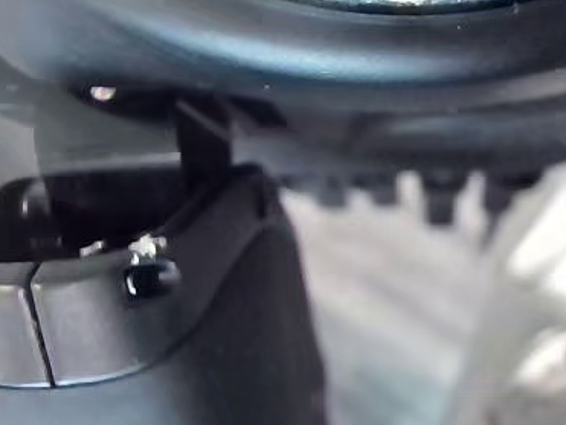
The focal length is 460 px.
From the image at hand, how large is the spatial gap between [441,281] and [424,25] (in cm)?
57.7

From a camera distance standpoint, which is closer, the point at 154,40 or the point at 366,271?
the point at 154,40

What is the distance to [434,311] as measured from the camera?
597 mm

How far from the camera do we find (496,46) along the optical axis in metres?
0.054

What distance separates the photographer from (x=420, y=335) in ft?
2.006

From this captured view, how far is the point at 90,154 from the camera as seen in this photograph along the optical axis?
6.3 centimetres

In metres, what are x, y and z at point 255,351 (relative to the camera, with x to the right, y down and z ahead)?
(-0.004, 0.018, 0.061)

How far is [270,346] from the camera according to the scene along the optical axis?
0.063m

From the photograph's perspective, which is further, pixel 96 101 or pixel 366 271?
pixel 366 271

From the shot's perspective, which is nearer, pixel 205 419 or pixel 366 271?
pixel 205 419

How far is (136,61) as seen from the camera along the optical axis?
60 mm

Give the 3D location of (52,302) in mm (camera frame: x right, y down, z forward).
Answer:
(-25, 10, 56)

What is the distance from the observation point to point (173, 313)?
0.056 meters

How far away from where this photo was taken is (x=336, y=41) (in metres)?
0.056

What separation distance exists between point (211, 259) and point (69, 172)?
0.020 meters

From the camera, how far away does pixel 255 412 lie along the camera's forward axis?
6.1 cm

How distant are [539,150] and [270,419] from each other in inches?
2.16

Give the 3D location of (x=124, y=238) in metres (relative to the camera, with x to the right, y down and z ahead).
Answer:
(-0.019, 0.003, 0.060)

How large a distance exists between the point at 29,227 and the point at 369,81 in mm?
46

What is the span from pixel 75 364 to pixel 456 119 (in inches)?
2.22
